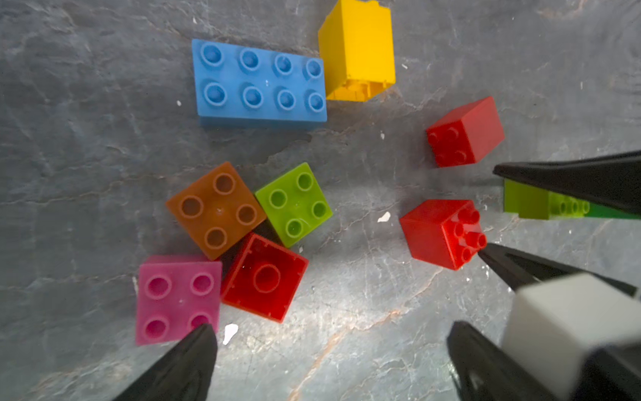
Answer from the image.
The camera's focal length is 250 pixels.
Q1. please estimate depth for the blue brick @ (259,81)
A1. 12.5cm

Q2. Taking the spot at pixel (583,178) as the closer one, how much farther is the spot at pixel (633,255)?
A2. 25.0cm

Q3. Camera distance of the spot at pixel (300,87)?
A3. 13.3cm

